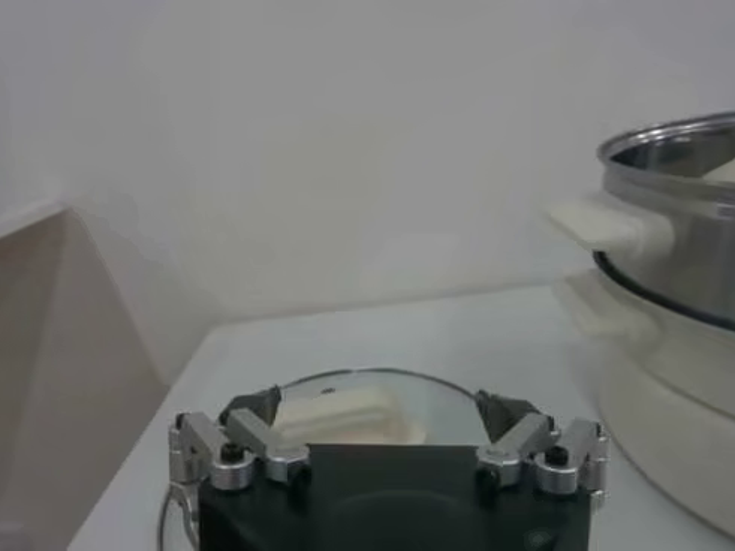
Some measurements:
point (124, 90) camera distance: 23.1 in
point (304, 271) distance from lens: 26.1 in
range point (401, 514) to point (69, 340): 29.5 in
